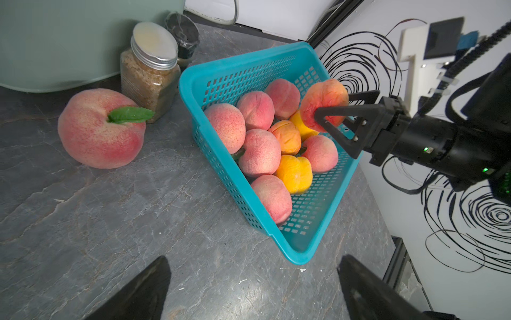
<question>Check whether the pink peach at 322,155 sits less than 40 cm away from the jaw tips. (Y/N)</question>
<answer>Y</answer>
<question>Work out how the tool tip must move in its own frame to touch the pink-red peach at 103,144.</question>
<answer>14.5 cm left; 2.4 cm up; 9.9 cm forward</answer>
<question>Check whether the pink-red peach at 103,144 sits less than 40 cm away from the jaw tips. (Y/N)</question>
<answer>Y</answer>
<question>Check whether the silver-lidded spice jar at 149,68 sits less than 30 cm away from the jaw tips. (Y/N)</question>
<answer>Y</answer>
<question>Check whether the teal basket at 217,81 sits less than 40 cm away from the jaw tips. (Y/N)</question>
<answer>Y</answer>
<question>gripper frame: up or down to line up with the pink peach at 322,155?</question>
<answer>down</answer>
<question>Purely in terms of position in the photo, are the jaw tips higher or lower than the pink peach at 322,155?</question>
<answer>lower</answer>
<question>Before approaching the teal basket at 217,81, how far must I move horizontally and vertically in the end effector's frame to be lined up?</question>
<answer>5.0 cm left; 6.9 cm up</answer>
